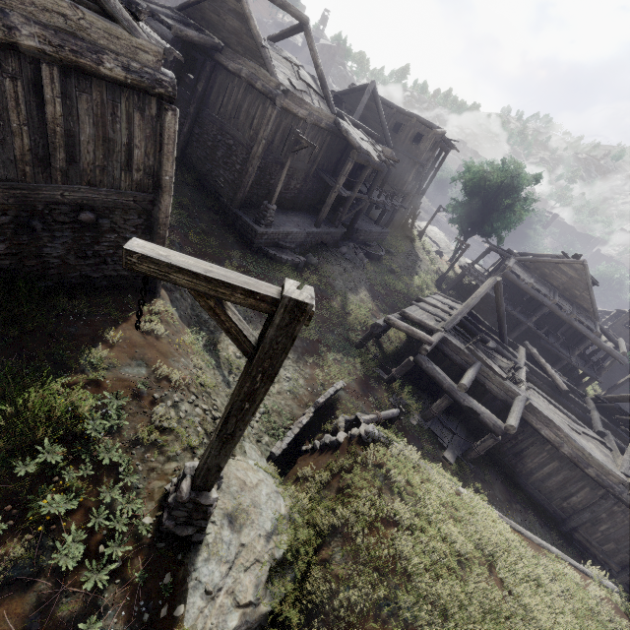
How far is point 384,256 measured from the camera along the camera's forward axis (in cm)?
2731

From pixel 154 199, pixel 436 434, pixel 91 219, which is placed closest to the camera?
pixel 91 219

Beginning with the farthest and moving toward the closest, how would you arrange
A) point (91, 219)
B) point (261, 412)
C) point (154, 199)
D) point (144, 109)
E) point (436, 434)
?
1. point (436, 434)
2. point (261, 412)
3. point (154, 199)
4. point (91, 219)
5. point (144, 109)

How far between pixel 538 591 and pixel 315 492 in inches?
196

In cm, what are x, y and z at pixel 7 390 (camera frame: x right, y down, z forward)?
(-473, 116, 484)

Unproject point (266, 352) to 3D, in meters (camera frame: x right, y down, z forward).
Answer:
(-0.46, 0.36, 2.98)

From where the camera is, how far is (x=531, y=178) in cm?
3272

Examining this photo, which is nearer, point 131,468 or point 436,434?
point 131,468

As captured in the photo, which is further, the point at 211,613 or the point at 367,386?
the point at 367,386

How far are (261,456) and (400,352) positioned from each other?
12.1 metres

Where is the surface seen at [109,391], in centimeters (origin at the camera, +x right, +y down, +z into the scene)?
(-406, 151, 623)

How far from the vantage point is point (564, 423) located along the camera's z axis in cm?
1454

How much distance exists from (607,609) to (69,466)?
480 inches

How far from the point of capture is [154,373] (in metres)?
7.13

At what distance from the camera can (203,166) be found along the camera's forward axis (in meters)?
17.4

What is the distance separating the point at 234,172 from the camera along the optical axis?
16359 millimetres

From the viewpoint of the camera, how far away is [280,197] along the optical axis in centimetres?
1925

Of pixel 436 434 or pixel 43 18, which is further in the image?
pixel 436 434

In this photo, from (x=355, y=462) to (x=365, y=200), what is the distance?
1927 centimetres

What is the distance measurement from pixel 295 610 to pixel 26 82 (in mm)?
9782

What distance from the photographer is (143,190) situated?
24.3 ft

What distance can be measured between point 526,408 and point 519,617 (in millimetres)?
10339

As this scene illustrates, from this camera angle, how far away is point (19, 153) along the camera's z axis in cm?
552
